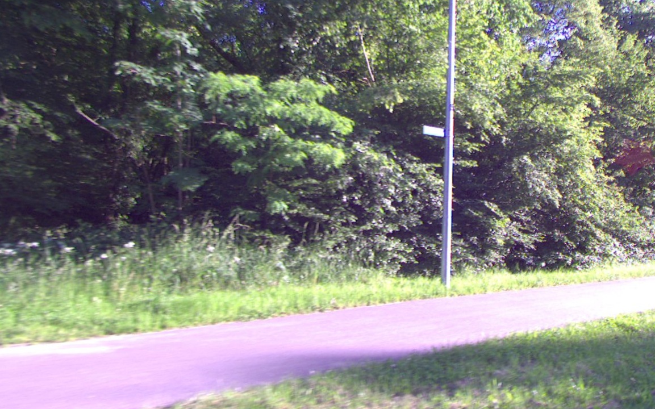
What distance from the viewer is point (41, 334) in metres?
6.81

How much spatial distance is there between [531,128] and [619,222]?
388 cm

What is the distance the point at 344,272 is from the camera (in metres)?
11.2

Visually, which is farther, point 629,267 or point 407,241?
point 629,267

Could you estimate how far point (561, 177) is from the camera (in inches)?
566

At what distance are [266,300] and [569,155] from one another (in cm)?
935

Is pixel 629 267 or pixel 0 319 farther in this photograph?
pixel 629 267

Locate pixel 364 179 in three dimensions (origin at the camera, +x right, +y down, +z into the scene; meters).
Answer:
(0.87, -0.55, 12.93)

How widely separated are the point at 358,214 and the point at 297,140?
3084 mm

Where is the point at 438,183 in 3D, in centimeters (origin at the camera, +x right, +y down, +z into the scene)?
(244, -45, 1226)

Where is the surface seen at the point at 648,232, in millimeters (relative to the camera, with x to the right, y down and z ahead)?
(10327, 837, 17473)

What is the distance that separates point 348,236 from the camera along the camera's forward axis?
38.8 ft

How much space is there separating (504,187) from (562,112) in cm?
258

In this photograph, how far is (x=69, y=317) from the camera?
24.1 feet

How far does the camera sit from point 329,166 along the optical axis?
445 inches

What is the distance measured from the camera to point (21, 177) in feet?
41.2

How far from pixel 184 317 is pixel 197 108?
5.08 metres

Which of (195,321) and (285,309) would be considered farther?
(285,309)

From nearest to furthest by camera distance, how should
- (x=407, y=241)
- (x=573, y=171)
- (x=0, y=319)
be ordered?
(x=0, y=319)
(x=407, y=241)
(x=573, y=171)

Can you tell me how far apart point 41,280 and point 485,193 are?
9983 millimetres

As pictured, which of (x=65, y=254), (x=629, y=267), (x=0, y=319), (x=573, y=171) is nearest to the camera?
(x=0, y=319)

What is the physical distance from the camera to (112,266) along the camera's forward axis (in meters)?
9.30

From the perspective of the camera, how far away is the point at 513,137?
14.0 meters
